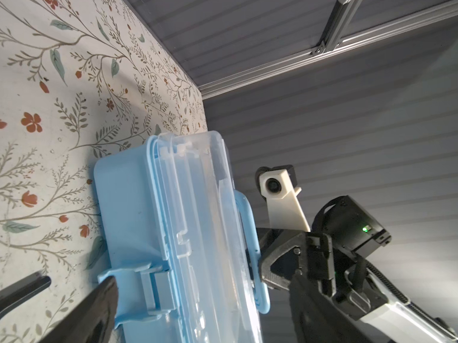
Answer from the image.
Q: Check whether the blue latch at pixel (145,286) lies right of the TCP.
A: no
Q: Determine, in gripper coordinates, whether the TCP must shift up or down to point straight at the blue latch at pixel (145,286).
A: down
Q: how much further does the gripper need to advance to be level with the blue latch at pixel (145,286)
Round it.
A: 0.05 m
